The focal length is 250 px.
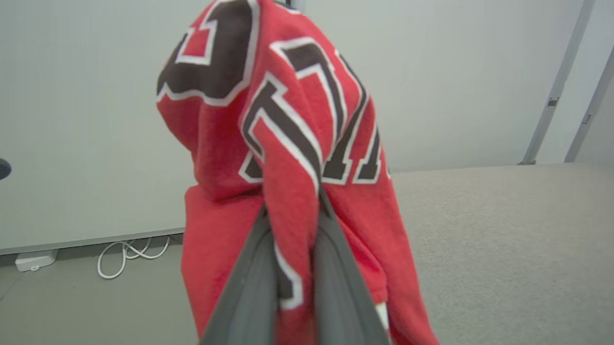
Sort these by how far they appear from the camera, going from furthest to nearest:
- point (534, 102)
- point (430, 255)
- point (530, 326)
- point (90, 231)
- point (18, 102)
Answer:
1. point (534, 102)
2. point (90, 231)
3. point (18, 102)
4. point (430, 255)
5. point (530, 326)

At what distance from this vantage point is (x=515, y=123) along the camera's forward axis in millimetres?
980

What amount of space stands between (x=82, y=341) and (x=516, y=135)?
1.528 metres

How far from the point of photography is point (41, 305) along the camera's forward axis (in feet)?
1.911

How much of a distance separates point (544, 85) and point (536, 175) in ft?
2.114

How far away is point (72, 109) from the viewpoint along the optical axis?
1.807 feet

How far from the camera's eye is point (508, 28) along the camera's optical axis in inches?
30.85

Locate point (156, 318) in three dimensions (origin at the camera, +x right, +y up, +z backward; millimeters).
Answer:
(-368, -359, -594)

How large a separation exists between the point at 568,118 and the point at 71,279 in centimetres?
180.5

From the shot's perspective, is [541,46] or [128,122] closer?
[128,122]

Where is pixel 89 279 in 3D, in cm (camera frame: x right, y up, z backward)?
(-61.2, -30.2, -66.8)

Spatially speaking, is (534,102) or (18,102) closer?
(18,102)

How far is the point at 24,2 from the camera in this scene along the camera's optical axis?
0.442m

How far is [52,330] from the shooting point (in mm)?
535

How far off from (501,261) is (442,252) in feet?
0.227

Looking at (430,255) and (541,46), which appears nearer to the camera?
(430,255)

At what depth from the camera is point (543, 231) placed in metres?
0.367

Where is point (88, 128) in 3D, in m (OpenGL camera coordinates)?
(-0.534, 0.106, -0.579)

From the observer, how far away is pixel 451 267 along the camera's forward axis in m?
0.305

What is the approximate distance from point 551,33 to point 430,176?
0.828 m

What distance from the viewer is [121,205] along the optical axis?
68.5cm

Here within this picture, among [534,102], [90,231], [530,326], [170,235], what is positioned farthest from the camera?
[534,102]

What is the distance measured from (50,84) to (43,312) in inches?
21.86
